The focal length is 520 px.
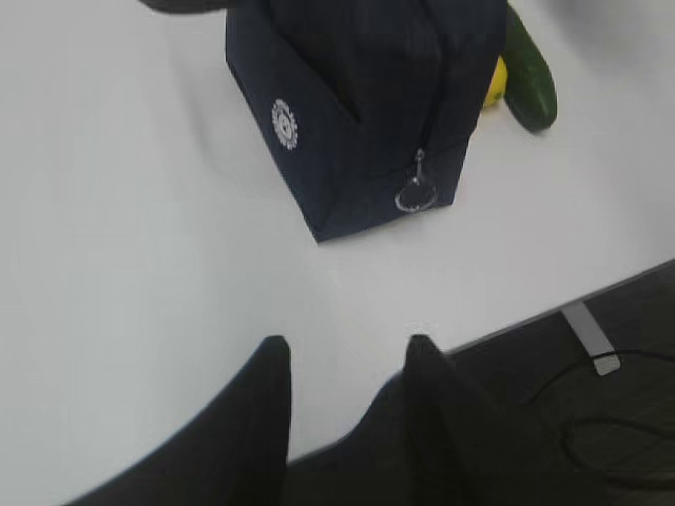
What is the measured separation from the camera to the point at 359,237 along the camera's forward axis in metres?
0.409

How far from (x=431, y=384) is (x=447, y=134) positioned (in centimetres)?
26.5

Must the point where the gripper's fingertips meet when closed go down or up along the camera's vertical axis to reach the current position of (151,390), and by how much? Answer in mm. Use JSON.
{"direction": "down", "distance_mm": 64}

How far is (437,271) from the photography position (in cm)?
40.2

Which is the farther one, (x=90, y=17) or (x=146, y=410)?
(x=90, y=17)

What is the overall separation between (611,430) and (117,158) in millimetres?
1149

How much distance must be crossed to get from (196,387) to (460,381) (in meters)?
0.280

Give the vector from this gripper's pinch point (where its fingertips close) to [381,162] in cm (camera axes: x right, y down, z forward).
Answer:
(2.5, -8.1, 20.8)

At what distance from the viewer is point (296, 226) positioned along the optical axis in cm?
40.8

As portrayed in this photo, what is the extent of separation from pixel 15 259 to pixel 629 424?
1222mm

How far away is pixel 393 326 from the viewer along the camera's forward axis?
0.376 m

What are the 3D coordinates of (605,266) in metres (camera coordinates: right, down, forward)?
(0.217, 0.025, 0.423)

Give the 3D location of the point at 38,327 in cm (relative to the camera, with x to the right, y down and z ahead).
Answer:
(-19.8, 6.1, 34.7)

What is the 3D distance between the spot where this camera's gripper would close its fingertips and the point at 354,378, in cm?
24.3

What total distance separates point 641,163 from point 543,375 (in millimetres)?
783

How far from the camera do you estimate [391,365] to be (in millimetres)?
363

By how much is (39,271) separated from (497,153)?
0.379m

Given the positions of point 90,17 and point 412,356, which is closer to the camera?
point 412,356

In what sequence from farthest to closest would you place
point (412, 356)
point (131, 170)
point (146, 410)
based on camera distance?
point (131, 170) > point (146, 410) > point (412, 356)

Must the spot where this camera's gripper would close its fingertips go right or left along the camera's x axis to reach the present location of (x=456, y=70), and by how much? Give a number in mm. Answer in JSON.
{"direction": "right", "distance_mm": 65}

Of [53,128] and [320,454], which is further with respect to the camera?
[53,128]

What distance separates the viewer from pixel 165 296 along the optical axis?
1.205ft

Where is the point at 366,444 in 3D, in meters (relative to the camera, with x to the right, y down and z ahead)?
(0.018, 0.132, 0.329)

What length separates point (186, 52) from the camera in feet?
1.584

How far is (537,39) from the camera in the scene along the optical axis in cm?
54.7

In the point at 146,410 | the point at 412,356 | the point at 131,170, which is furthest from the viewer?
the point at 131,170

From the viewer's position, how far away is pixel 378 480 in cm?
31.9
